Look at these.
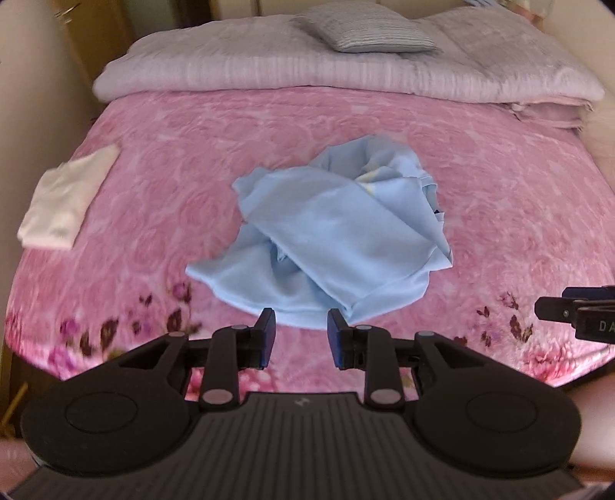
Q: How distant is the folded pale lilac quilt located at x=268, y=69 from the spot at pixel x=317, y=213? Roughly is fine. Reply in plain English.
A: I'd say 21 inches.
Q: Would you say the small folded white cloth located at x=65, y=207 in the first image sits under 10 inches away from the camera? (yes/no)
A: no
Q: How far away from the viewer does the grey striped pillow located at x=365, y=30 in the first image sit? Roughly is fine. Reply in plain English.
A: Estimated at 26 inches.
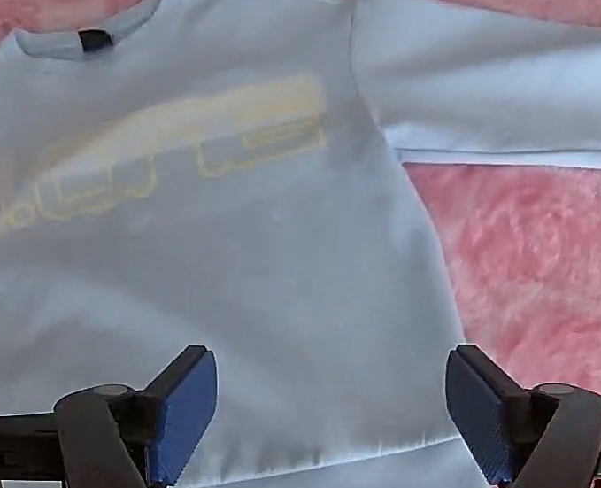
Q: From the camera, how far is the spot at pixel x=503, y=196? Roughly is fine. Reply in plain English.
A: Depth: 18 inches.
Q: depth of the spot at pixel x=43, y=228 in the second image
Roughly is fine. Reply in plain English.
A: 20 inches from the camera.
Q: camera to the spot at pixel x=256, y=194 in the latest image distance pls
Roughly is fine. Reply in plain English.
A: 20 inches, roughly.
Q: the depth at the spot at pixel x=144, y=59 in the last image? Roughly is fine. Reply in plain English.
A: I'd say 23 inches.
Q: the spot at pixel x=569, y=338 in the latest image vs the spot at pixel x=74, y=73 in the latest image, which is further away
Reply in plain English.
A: It would be the spot at pixel x=74, y=73 in the latest image.
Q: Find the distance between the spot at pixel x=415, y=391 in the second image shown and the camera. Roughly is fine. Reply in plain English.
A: It's roughly 16 inches from the lens.
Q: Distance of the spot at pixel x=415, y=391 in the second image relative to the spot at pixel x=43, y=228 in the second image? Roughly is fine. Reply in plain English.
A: Roughly 12 inches in a straight line.
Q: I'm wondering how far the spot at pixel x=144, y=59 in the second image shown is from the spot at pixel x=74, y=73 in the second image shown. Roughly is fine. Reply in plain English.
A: Just about 3 inches.
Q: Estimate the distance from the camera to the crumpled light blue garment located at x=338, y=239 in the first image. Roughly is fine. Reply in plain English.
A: About 18 inches.
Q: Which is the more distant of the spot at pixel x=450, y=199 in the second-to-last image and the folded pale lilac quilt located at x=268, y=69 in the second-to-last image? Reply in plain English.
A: The folded pale lilac quilt located at x=268, y=69 in the second-to-last image is further away.
